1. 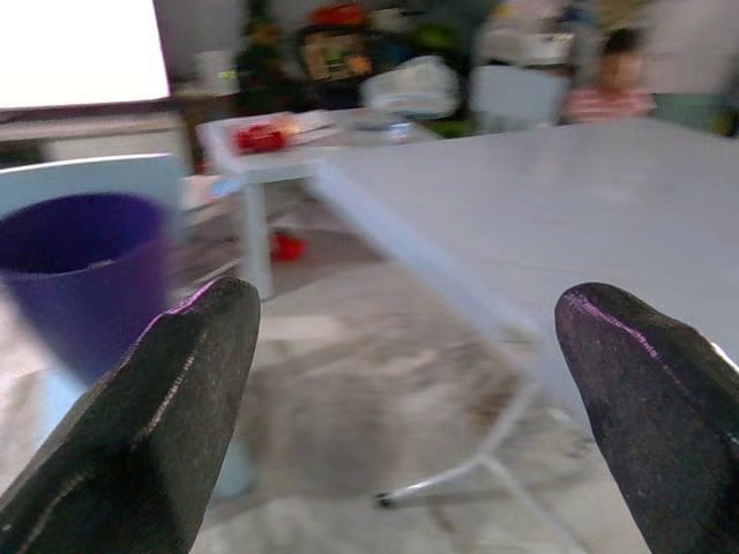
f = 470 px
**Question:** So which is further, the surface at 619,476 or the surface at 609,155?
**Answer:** the surface at 609,155

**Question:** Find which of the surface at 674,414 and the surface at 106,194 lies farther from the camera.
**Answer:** the surface at 106,194

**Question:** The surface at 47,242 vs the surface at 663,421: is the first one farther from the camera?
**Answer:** yes

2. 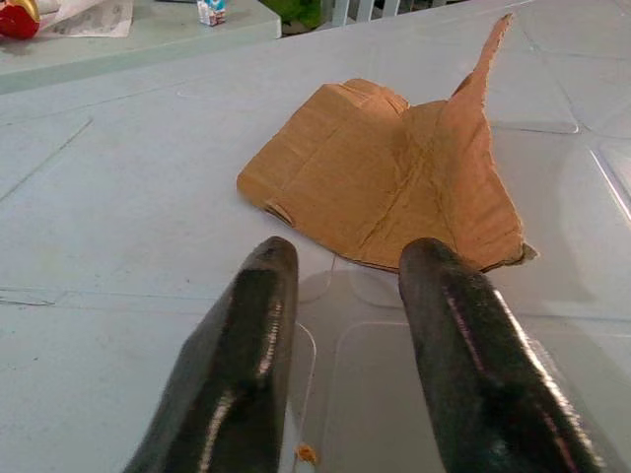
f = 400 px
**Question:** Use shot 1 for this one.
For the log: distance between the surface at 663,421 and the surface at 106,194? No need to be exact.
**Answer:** 97 cm

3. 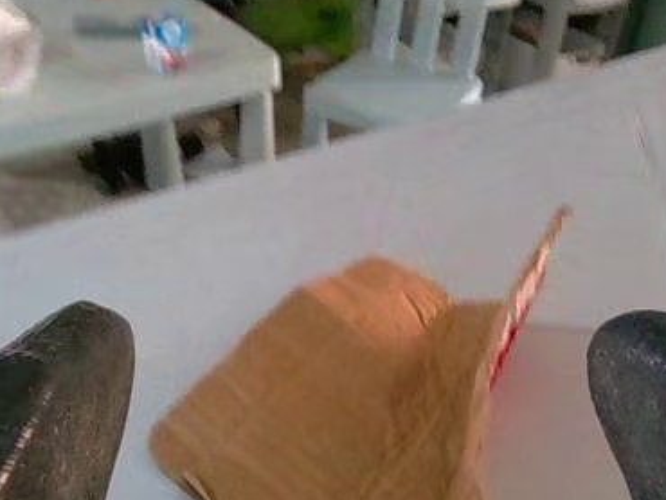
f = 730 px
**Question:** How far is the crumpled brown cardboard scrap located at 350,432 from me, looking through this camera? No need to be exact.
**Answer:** 18 cm

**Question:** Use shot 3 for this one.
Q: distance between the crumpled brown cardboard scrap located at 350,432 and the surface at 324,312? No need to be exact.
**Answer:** 4 cm

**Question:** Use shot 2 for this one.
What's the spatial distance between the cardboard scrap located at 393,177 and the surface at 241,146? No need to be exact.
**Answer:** 7 cm

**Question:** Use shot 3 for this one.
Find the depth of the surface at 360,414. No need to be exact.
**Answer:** 18 cm

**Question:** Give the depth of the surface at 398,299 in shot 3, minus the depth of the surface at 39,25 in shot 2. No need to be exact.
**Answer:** -63 cm

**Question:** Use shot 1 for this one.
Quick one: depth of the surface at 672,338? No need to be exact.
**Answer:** 7 cm

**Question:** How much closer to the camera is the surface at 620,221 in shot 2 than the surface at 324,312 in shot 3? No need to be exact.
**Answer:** 6 cm

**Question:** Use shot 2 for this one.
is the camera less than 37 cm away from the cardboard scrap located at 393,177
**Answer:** yes

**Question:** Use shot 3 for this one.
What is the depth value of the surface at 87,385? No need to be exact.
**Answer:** 8 cm

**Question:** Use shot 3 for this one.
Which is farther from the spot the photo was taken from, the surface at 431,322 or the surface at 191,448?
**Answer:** the surface at 431,322

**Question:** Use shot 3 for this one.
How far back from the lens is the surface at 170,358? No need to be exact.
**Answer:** 21 cm

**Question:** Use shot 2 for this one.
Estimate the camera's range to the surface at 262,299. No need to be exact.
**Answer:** 7 cm

